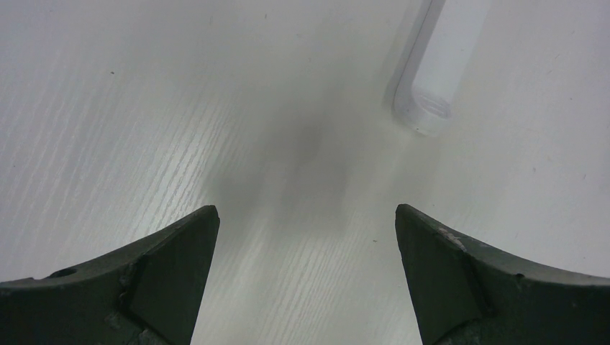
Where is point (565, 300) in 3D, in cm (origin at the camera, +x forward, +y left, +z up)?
(5.3, -4.4, -2.2)

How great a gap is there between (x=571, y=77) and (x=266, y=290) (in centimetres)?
25.9

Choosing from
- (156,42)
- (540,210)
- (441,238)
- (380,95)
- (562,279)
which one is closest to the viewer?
(562,279)

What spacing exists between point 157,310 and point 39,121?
146 millimetres

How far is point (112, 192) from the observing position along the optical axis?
0.175 meters

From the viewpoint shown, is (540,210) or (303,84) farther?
(540,210)

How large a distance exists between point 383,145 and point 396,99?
30mm

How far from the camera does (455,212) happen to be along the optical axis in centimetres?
21.2

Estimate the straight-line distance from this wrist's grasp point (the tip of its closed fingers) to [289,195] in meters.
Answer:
0.045

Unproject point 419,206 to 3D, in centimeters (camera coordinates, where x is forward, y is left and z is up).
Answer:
(20.8, -7.4, -2.2)

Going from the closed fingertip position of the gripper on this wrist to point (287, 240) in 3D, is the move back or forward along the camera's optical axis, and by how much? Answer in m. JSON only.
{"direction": "forward", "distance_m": 0.045}

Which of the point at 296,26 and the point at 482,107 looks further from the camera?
the point at 482,107

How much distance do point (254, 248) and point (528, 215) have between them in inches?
7.67

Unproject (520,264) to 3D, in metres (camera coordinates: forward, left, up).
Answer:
(0.079, -0.054, -0.023)

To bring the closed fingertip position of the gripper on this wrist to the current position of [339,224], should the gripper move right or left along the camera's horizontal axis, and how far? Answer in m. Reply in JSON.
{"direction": "right", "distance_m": 0.021}

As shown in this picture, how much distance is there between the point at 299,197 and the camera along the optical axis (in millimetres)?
194

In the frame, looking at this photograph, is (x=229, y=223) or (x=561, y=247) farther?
(x=561, y=247)

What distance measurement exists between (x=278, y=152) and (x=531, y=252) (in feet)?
0.650

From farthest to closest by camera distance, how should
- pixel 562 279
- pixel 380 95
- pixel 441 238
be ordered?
pixel 380 95
pixel 441 238
pixel 562 279

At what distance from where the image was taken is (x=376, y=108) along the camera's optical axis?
19.8cm

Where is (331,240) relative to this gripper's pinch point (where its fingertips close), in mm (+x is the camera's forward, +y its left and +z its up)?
(50, -16, -24)

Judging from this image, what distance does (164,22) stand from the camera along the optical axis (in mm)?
174

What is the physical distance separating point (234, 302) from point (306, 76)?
0.479 ft

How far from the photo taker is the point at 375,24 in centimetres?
19.4

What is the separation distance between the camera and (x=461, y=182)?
211 mm

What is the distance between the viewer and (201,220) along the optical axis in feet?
0.406

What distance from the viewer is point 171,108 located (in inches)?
6.98
